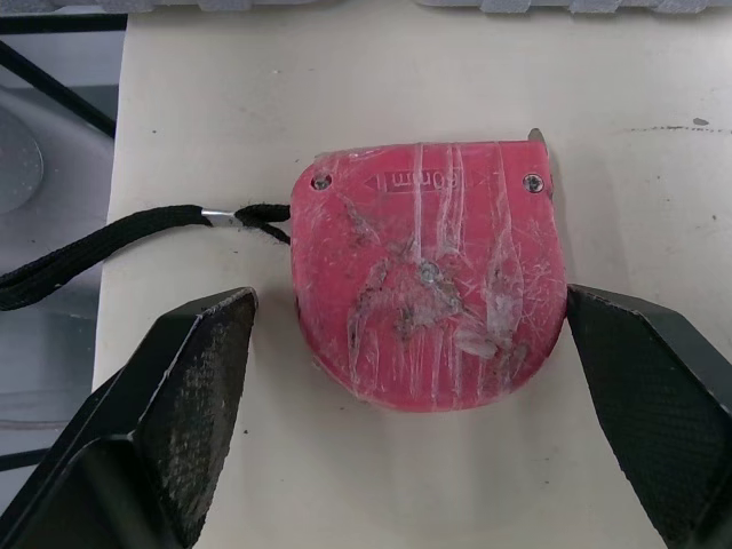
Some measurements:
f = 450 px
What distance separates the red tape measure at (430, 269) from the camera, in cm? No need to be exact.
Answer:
It's roughly 9 cm from the lens.
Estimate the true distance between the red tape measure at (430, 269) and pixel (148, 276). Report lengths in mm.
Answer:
Close to 65 mm.
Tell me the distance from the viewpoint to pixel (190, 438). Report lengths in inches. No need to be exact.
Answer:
Estimated at 3 in.
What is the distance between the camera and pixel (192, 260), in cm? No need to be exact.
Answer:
That's 11 cm.
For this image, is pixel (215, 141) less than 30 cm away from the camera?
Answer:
Yes.
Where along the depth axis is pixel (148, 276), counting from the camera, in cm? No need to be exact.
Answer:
I'd say 10 cm.
